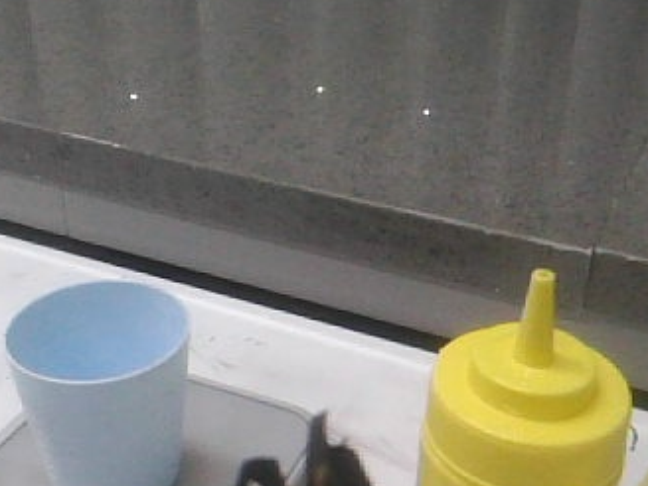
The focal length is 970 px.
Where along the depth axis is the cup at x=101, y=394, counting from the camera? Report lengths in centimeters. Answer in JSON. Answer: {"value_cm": 36.6}
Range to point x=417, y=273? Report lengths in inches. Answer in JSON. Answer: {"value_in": 22.7}
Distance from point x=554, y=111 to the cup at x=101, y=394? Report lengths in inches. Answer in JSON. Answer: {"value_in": 17.8}
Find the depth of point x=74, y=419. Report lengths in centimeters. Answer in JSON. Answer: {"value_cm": 37.5}
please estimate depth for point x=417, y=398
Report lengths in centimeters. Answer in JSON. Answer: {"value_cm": 56.3}
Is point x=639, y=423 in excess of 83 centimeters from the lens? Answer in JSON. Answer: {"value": false}
